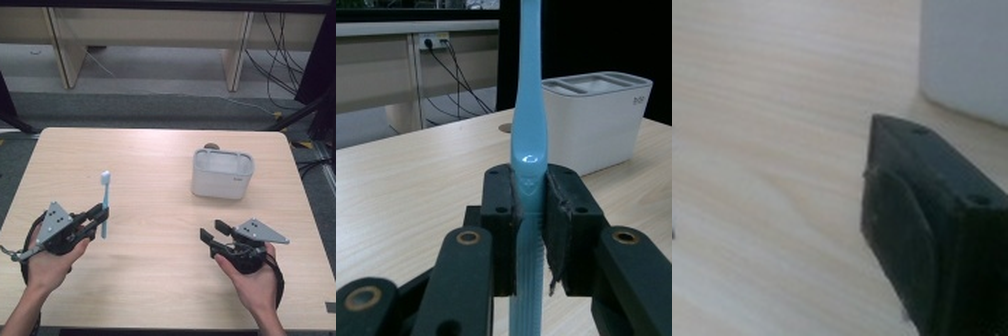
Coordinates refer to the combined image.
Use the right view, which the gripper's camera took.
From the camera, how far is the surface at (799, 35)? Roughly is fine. 33 centimetres
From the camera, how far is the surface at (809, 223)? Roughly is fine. 22 centimetres
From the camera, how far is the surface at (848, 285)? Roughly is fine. 20 centimetres
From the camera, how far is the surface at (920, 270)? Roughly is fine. 9 centimetres
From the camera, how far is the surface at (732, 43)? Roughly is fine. 32 centimetres
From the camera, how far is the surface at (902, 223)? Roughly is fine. 9 centimetres
